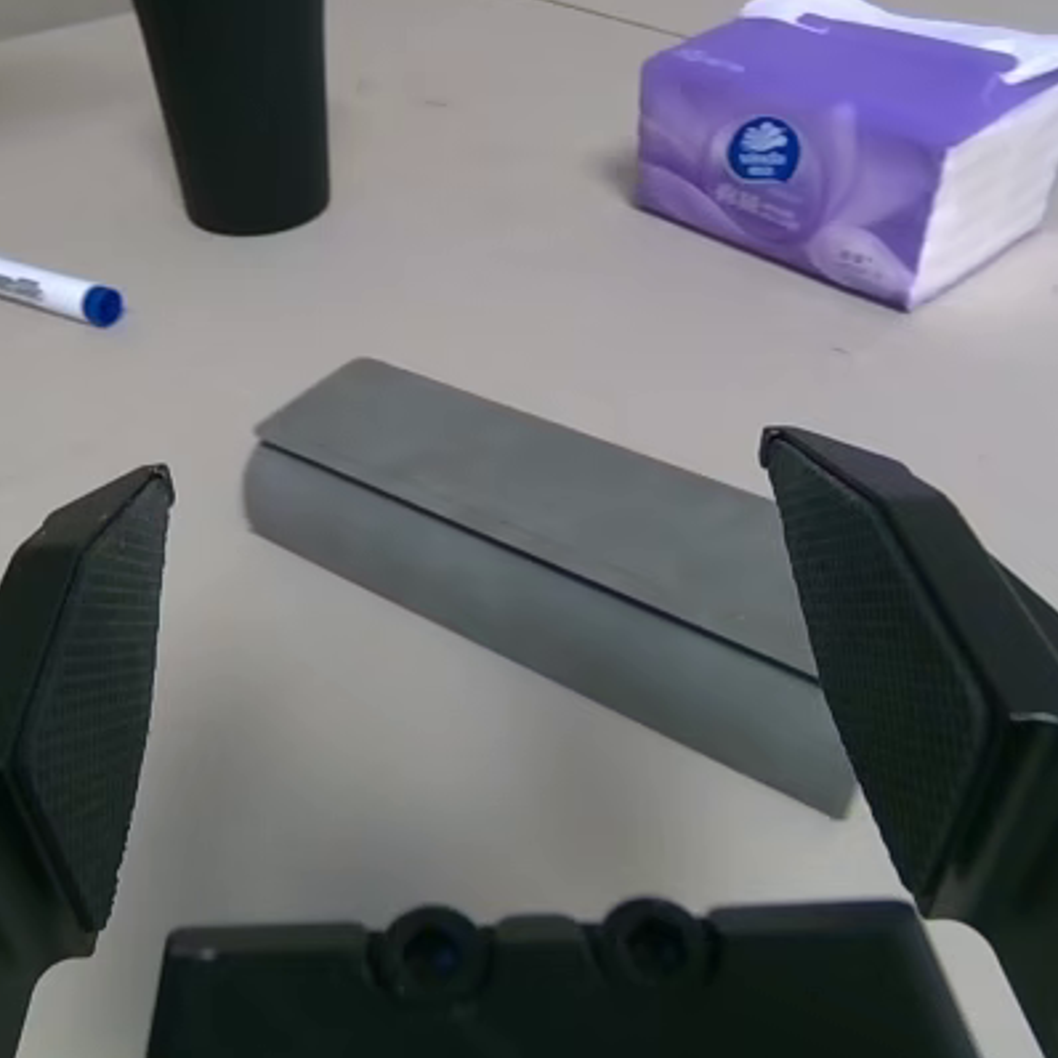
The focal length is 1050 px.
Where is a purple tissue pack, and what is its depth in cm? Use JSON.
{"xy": [870, 158], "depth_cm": 32.7}
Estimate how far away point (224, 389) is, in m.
0.334
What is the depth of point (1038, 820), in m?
0.079
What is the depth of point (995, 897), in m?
0.084
